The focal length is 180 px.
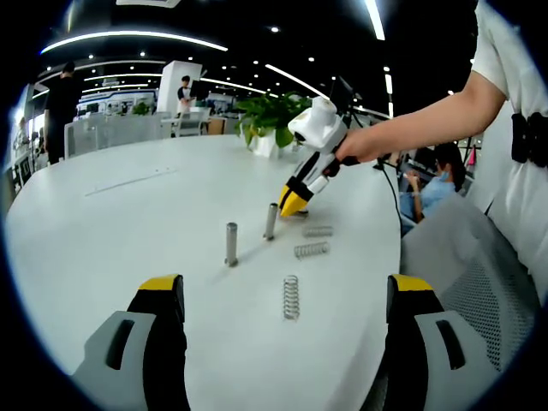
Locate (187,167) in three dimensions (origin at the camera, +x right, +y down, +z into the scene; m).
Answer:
(-0.288, -0.099, 0.493)

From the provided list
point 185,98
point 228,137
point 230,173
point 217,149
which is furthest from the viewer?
point 185,98

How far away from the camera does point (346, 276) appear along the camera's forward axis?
0.719 ft

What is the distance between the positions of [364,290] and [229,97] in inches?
262.19

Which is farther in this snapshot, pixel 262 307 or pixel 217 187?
pixel 217 187

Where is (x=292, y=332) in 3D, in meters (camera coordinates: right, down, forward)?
(0.010, 0.127, 0.139)

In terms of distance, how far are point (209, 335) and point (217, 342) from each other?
0.40 inches

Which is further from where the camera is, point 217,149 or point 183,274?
point 217,149

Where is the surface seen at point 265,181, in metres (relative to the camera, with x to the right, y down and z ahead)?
(-0.045, -0.048, 0.488)

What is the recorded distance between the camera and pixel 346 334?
139 mm

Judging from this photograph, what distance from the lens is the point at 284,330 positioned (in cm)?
14.0

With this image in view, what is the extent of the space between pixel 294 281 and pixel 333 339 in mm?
87

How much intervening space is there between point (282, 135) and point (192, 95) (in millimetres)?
3794

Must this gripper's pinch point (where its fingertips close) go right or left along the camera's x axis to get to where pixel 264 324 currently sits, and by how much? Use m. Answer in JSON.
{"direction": "left", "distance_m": 0.020}

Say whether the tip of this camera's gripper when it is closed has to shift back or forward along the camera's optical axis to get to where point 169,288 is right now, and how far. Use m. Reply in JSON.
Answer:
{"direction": "back", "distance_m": 0.044}

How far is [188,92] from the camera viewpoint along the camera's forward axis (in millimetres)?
3336

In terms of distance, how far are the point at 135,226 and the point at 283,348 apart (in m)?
0.268

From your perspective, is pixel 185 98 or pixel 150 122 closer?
pixel 150 122

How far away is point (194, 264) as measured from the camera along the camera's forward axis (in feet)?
0.635

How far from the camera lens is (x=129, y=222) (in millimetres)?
220

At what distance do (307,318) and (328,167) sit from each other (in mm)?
214

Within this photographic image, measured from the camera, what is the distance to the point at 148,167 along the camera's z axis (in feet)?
1.453

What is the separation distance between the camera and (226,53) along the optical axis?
3.728 meters

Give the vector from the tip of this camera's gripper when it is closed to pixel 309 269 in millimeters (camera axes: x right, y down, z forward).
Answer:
(33, 34, 110)

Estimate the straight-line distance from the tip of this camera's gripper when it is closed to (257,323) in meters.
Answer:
0.072

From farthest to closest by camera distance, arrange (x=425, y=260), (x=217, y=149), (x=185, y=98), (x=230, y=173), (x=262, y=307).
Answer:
(x=185, y=98) → (x=217, y=149) → (x=230, y=173) → (x=425, y=260) → (x=262, y=307)

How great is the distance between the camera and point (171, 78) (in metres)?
3.482
